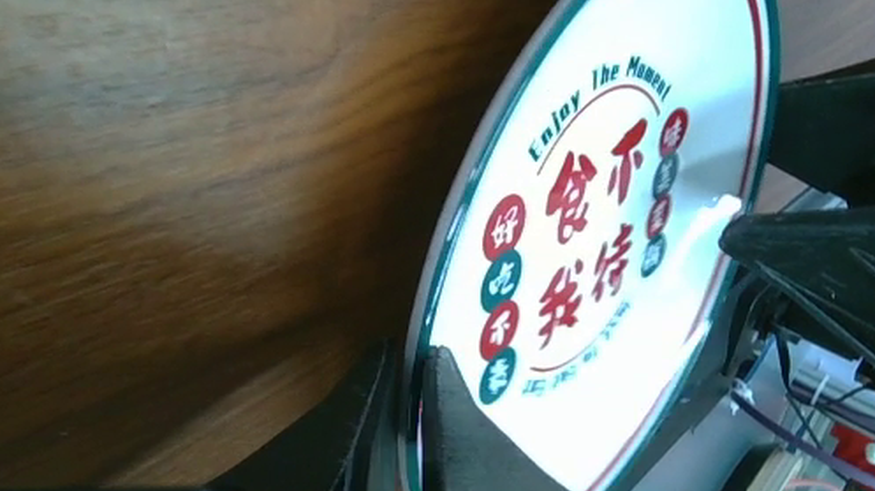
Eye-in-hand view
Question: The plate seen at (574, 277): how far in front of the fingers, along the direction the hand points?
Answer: 49 millimeters

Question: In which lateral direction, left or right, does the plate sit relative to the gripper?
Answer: right

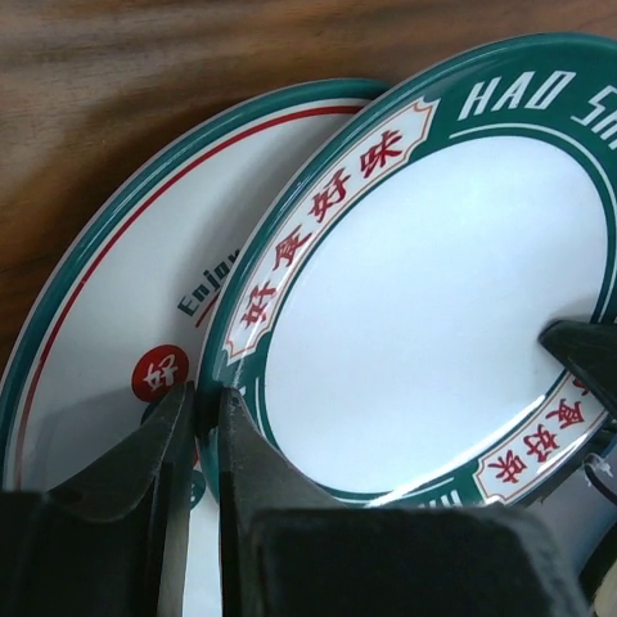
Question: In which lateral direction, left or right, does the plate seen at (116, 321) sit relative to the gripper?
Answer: left

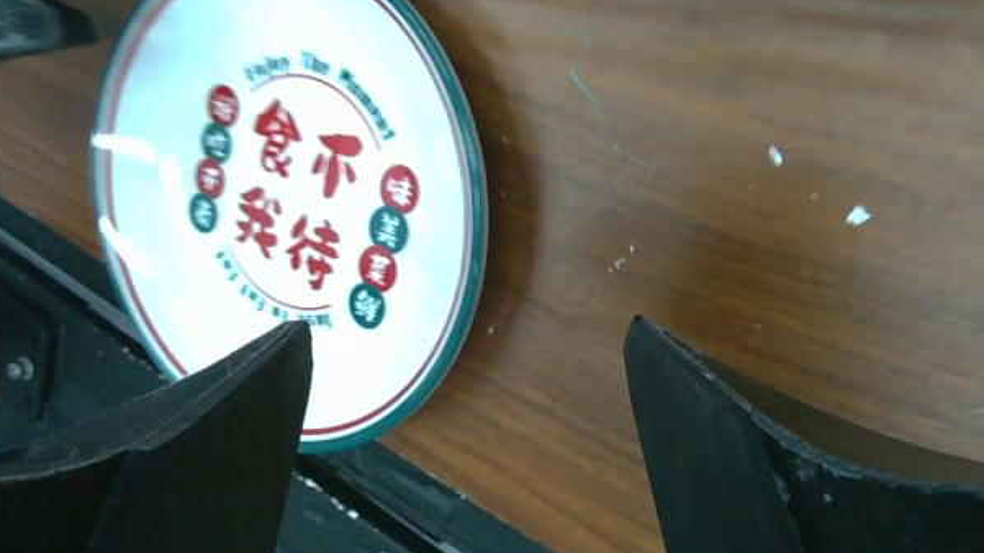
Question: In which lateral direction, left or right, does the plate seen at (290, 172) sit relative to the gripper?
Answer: left

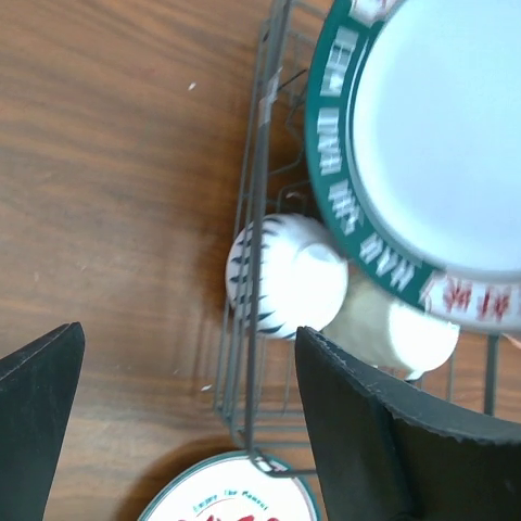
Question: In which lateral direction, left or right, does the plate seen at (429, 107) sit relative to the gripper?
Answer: right

